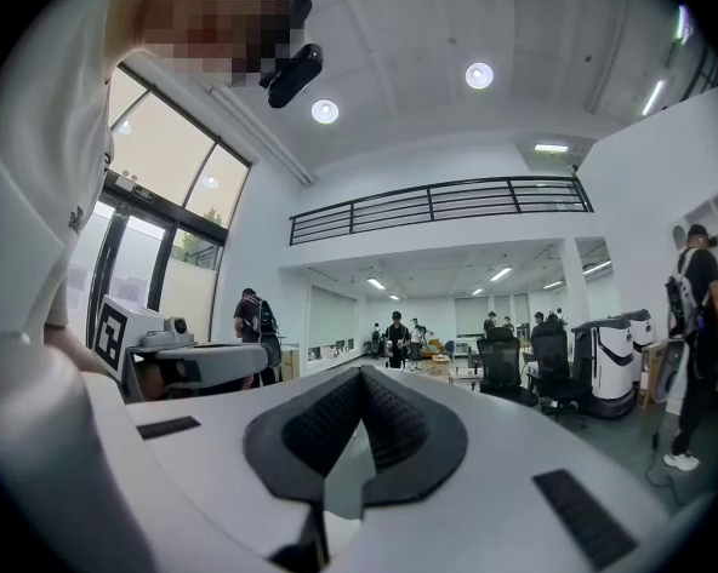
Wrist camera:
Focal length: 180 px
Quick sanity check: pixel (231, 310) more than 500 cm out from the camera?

nope

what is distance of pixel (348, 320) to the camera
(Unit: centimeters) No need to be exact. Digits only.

701

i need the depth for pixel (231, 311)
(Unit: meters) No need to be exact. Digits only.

2.78

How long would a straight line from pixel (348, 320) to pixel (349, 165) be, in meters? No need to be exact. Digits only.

5.28

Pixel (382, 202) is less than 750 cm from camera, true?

yep

